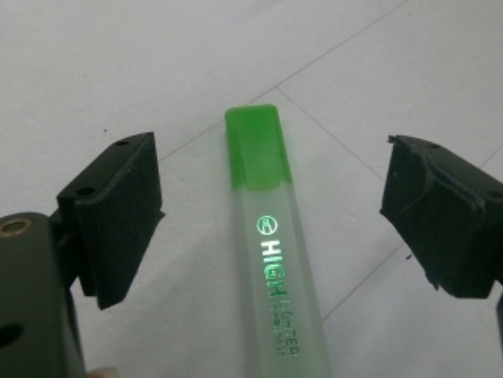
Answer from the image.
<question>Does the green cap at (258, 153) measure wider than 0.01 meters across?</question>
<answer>yes</answer>
